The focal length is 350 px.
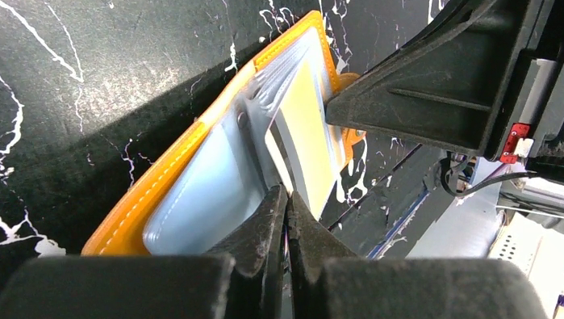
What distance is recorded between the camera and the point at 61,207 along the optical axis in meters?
0.12

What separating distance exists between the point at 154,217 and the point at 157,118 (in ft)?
0.13

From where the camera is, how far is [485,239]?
2.340 ft

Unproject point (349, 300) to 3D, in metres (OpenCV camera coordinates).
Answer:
(0.006, 0.012, 0.031)

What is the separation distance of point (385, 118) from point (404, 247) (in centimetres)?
22.7

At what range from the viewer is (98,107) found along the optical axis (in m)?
0.12

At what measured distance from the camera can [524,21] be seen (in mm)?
143

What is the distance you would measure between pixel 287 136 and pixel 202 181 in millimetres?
48

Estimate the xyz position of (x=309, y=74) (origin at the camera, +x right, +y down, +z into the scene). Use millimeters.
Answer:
(14, -43, 176)

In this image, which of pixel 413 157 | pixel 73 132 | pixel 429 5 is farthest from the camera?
pixel 413 157

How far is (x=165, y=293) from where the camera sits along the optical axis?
0.03 meters

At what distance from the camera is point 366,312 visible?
3.0 cm

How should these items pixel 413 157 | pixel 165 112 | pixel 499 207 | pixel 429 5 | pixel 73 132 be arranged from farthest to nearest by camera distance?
pixel 499 207
pixel 413 157
pixel 429 5
pixel 165 112
pixel 73 132

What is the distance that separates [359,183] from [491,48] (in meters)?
0.14

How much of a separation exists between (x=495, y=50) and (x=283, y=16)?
10.1 cm

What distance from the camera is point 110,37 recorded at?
11.6cm

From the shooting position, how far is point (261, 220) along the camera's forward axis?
0.10m

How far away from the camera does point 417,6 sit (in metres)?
0.27

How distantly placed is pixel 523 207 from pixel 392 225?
1.766 feet

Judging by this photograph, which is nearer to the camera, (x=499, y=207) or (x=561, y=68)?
(x=561, y=68)

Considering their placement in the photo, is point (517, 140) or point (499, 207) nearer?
point (517, 140)

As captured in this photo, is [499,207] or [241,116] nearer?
[241,116]

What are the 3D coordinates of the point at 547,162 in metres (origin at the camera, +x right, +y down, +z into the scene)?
(0.285, 0.004, 0.363)
